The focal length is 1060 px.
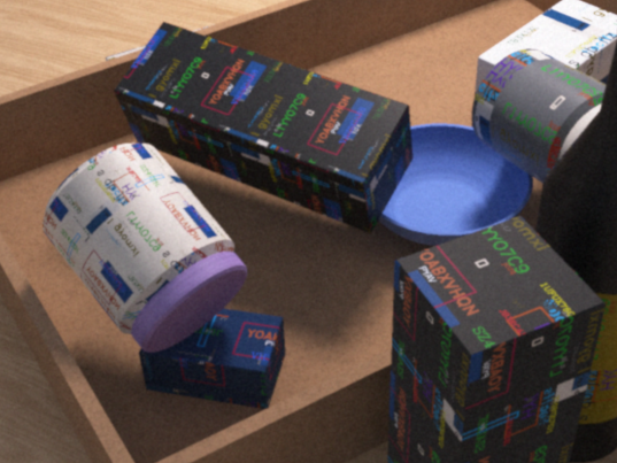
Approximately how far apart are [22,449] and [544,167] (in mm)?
399

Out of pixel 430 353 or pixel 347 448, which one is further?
pixel 347 448

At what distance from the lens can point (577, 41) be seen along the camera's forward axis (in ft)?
2.893

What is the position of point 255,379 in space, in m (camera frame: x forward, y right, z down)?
(0.678, -0.034, 0.095)

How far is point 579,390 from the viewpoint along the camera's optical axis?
1.732 ft

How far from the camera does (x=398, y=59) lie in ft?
3.284

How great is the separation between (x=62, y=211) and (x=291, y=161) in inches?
6.73

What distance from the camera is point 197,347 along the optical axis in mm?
688

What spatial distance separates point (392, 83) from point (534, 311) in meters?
0.516

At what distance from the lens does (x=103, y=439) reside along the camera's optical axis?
23.39 inches

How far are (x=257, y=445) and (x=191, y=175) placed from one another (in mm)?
332

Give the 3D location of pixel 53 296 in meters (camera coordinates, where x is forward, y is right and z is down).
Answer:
(0.781, -0.189, 0.048)

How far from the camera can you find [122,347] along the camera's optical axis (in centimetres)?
74.2

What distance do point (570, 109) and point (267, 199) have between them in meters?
0.256

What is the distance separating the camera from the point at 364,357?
72.8cm

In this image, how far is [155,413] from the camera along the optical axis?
698 mm

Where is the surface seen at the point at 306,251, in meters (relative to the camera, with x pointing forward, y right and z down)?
(0.809, -0.002, 0.015)

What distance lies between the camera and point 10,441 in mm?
687

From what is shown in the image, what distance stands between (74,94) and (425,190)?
11.75 inches
